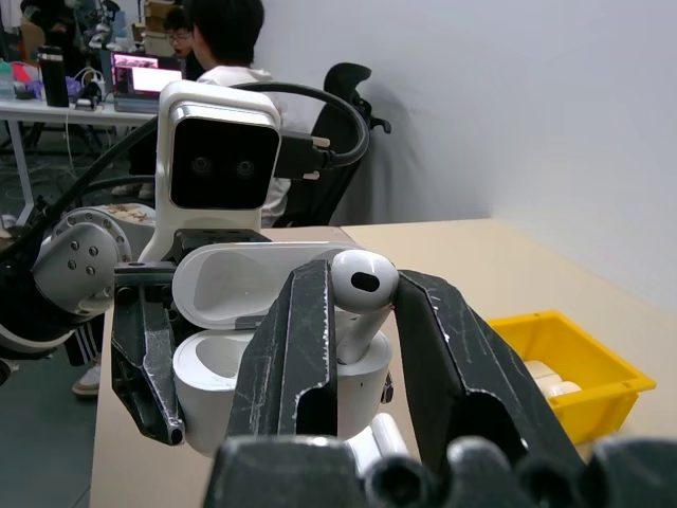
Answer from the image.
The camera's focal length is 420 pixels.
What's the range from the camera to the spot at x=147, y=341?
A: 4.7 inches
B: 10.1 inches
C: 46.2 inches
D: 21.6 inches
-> A: 4.7 inches
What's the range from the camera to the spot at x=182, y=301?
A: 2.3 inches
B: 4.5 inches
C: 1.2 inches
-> B: 4.5 inches
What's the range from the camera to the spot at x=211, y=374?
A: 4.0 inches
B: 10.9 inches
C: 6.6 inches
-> A: 4.0 inches
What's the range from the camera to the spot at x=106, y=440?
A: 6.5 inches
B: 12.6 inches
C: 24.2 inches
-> B: 12.6 inches
